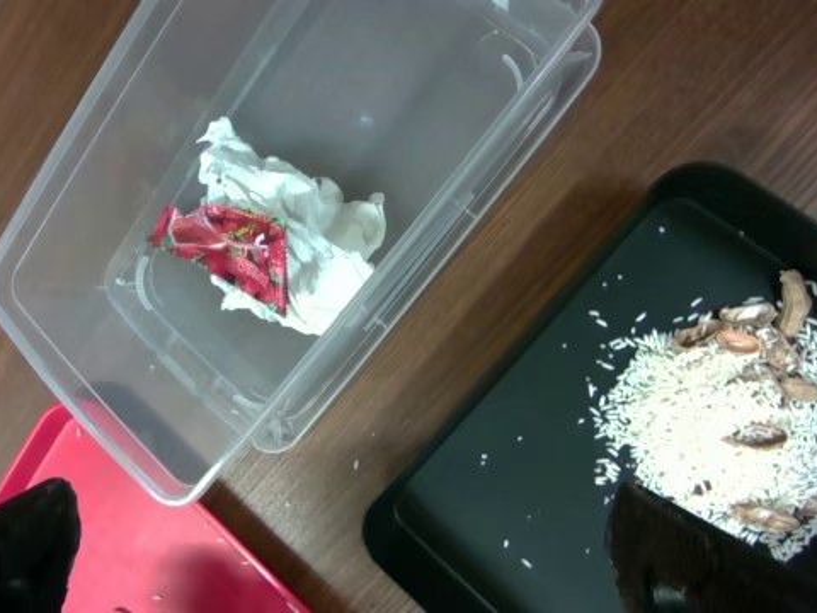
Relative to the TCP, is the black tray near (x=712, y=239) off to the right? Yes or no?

yes

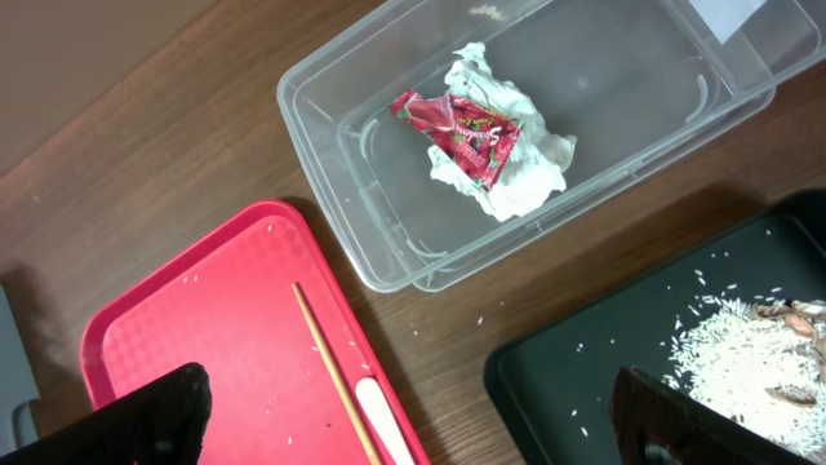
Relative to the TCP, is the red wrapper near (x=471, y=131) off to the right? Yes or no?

yes

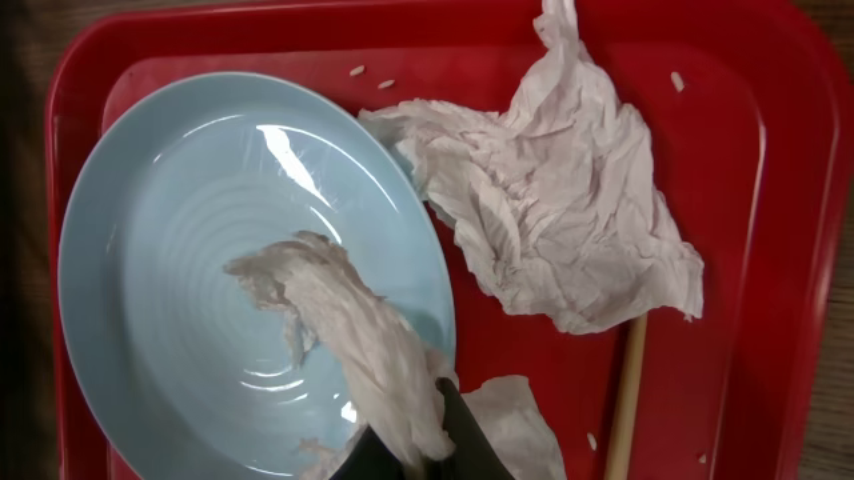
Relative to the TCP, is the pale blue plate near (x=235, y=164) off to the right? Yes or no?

no

